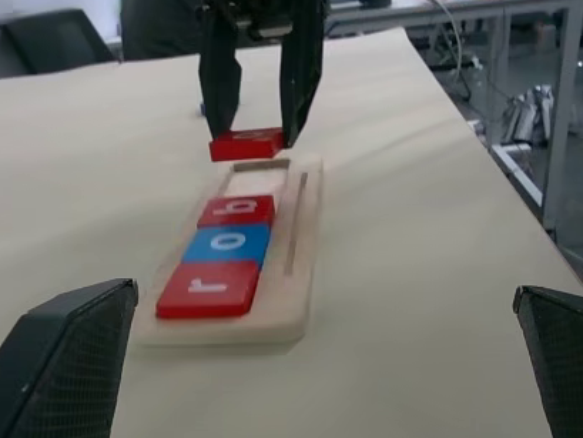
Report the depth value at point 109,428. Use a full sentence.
The range from the camera to point 109,428 is 8.4 centimetres.
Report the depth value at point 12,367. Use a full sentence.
The range from the camera to point 12,367 is 6.4 centimetres.
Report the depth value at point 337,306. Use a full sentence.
The range from the camera to point 337,306 is 19.3 centimetres.
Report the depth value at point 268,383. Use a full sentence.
The range from the camera to point 268,383 is 16.0 centimetres.
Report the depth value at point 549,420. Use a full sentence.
The range from the camera to point 549,420 is 8.9 centimetres.
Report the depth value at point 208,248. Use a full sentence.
The range from the camera to point 208,248 is 21.7 centimetres.
